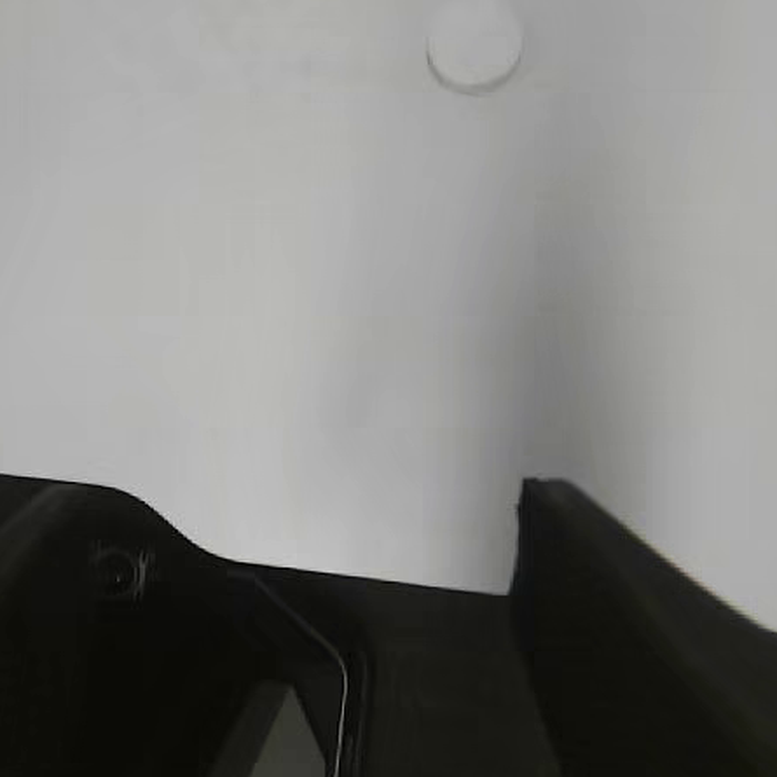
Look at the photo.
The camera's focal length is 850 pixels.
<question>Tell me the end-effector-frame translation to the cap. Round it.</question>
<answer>Right: 8 centimeters; up: 5 centimeters; forward: 29 centimeters</answer>
